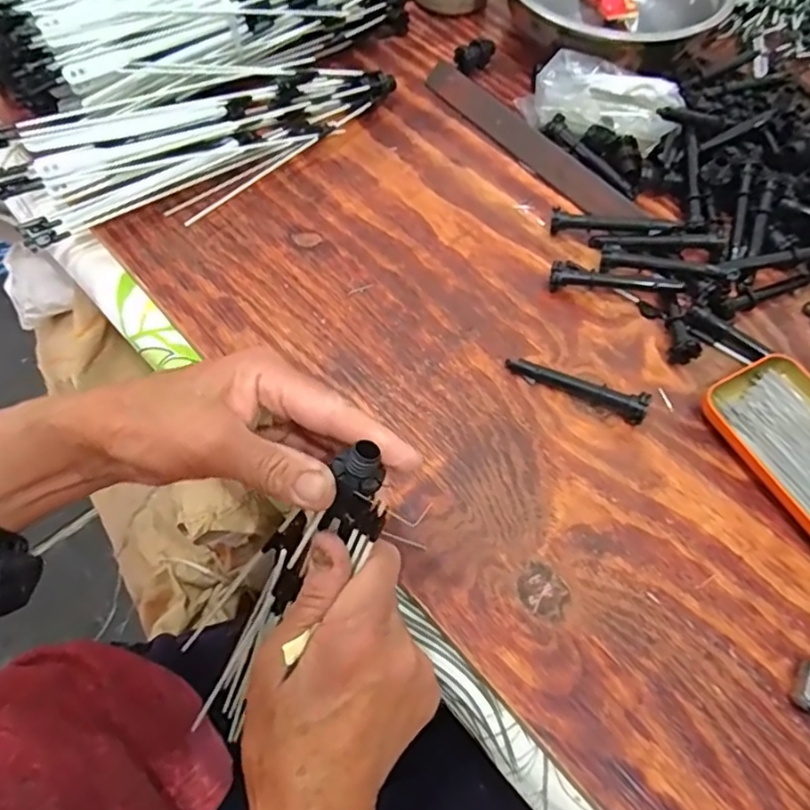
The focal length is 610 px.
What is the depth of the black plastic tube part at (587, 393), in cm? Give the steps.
Edges: (506, 368), (648, 408)
True span ~ 9.6 cm
Span in pixels = sqrt((648 - 506)**2 + (408 - 368)**2) = 148 px
Distance = focal length * true span / span in pixels = 610 * 9.6 / 148 = 39.6 cm
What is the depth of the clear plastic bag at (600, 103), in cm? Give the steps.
Edges: (535, 84), (676, 125)
True span ~ 12.4 cm
Span in pixels = sqrt((676 - 535)**2 + (125 - 84)**2) = 147 px
Distance = focal length * true span / span in pixels = 610 * 12.4 / 147 = 51.5 cm
